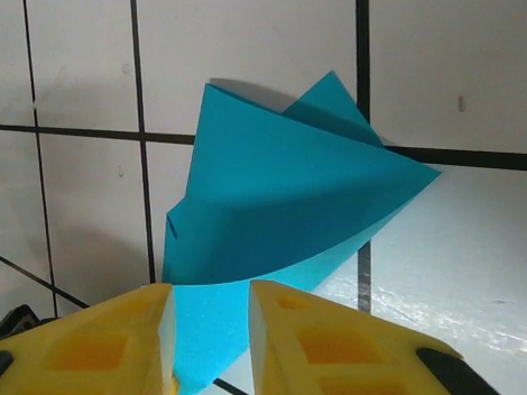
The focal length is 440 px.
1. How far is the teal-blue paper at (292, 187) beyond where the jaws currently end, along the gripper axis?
5.3 cm
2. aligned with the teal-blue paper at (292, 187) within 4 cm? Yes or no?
yes
